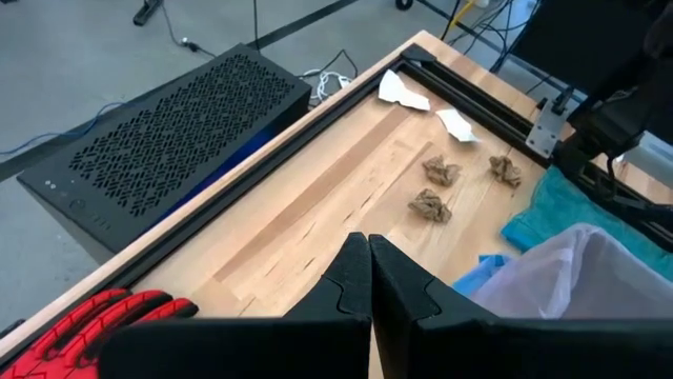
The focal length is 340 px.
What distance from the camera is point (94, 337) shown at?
0.969 feet

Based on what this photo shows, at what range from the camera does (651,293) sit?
0.247 m

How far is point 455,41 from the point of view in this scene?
2297 mm

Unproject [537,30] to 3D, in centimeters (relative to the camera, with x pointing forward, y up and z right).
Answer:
(202.7, 97.9, 119.3)

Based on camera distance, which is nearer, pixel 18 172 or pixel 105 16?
pixel 18 172

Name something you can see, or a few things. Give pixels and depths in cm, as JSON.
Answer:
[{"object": "black grille box", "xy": [168, 137], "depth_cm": 72.0}]

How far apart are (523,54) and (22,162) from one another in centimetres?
260.4

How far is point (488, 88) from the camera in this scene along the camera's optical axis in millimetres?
738

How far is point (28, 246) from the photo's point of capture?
1.066 metres

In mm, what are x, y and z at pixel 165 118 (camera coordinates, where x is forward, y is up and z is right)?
(747, 164, -383)

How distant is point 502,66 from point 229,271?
2371 millimetres

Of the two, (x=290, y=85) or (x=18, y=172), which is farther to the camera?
(x=18, y=172)

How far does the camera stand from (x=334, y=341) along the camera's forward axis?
0.113 feet

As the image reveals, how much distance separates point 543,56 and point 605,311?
2260 millimetres

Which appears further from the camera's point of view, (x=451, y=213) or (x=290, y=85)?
(x=290, y=85)

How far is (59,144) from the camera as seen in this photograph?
127.1cm

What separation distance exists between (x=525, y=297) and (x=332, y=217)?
29.0 centimetres

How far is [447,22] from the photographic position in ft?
8.145
